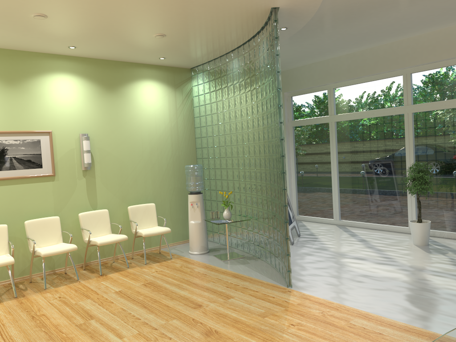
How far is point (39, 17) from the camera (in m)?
4.466
